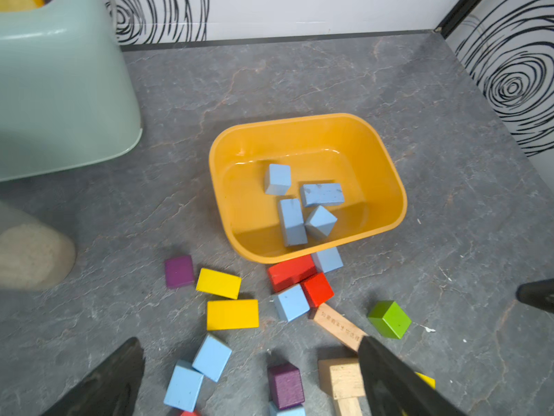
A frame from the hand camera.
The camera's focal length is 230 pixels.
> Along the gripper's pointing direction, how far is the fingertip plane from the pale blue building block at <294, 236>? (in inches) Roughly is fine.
Around 8 inches forward.
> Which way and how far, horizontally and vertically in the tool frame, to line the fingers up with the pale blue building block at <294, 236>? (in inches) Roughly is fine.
It's 2 inches to the right and 3 inches down.
